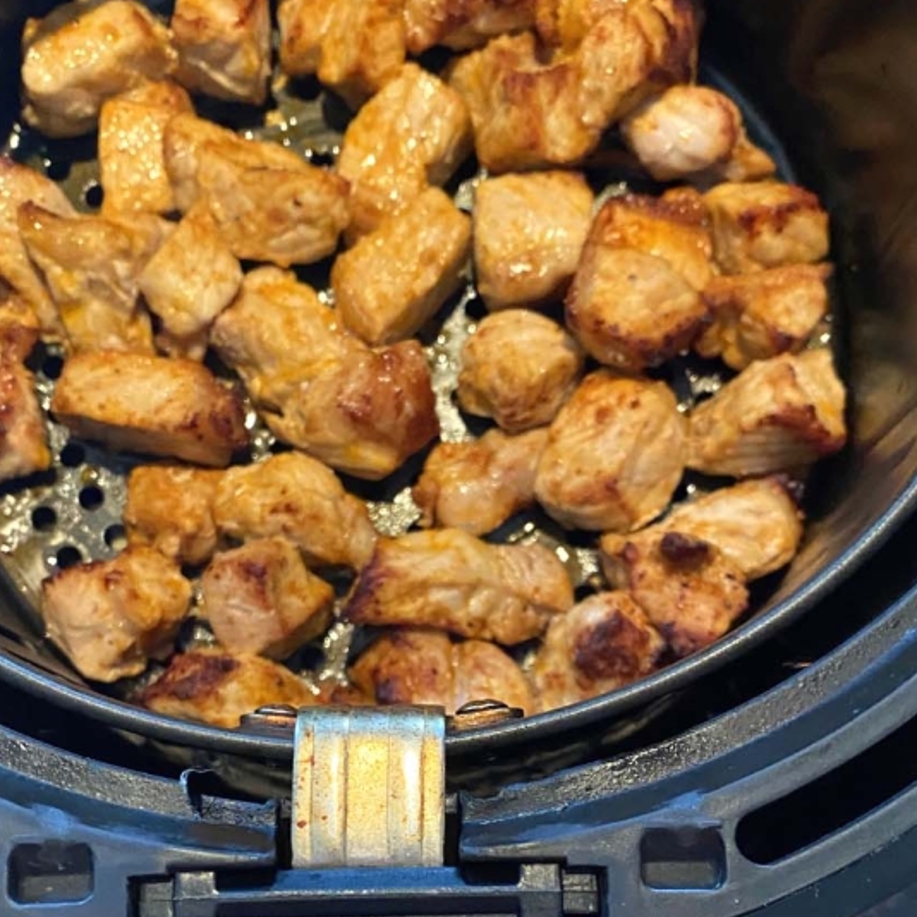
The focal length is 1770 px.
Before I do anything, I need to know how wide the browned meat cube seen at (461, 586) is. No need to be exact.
0.02m
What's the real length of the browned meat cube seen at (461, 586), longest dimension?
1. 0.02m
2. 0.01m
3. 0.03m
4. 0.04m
4.
